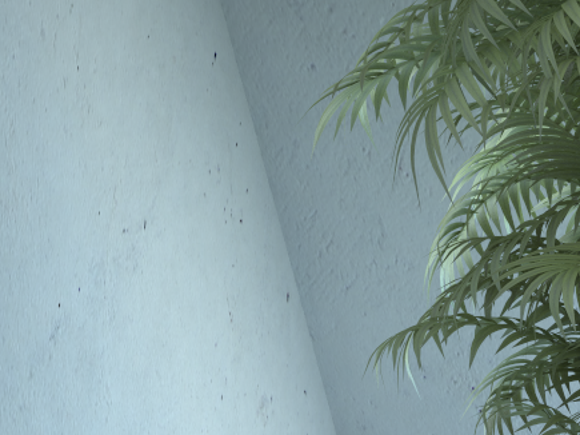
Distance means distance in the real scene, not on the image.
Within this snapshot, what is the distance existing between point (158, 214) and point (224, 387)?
1.45ft

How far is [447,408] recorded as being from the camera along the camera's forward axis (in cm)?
289

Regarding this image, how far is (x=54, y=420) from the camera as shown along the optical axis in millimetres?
1959

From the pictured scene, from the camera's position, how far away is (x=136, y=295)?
86.7 inches

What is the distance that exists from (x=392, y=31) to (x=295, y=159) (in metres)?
0.93

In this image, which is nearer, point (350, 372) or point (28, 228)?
point (28, 228)

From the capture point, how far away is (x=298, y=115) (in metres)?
2.61

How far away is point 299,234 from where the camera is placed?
277cm

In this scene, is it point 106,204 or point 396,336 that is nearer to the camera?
point 396,336

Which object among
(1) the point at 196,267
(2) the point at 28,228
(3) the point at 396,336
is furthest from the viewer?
(1) the point at 196,267

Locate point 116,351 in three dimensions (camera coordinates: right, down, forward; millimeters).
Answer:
(-309, 240, 2134)

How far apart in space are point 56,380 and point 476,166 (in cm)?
77

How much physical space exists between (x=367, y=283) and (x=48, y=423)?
1.03 meters

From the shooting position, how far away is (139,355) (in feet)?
7.22

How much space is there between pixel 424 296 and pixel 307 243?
0.30 meters

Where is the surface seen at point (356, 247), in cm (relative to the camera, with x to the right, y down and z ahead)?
(15, 7, 273)

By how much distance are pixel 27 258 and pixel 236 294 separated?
73 cm

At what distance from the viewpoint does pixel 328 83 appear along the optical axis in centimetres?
254

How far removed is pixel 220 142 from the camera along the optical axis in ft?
8.26

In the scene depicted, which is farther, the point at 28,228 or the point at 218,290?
the point at 218,290

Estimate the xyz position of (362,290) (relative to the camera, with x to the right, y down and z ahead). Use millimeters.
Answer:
(170, 172, 2793)

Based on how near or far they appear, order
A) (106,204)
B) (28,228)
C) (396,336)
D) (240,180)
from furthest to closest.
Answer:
1. (240,180)
2. (106,204)
3. (28,228)
4. (396,336)

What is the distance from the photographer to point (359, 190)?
265 cm
